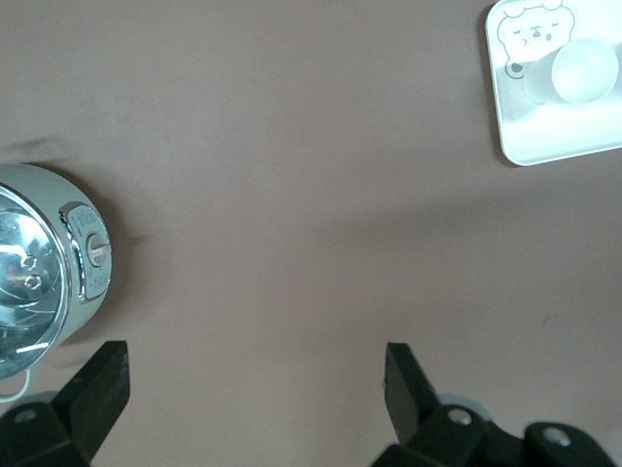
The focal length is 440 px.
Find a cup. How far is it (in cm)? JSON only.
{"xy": [579, 72], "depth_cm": 52.2}
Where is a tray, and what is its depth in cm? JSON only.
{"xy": [530, 26], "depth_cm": 57.4}
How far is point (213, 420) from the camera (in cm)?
64.4
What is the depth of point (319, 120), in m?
0.591
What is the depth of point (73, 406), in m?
0.115
